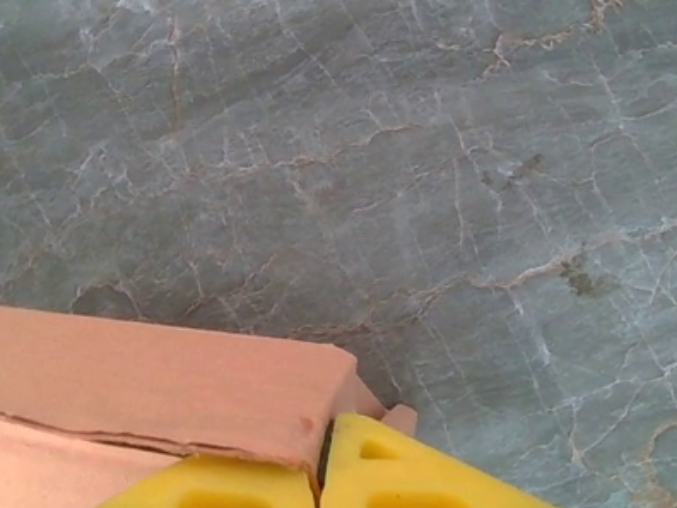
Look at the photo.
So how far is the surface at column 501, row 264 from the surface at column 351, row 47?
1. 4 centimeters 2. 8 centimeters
2. 8 centimeters
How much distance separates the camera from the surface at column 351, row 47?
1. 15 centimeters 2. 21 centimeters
2. 21 centimeters
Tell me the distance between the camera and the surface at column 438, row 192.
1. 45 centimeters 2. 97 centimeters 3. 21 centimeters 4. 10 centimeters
3. 21 centimeters
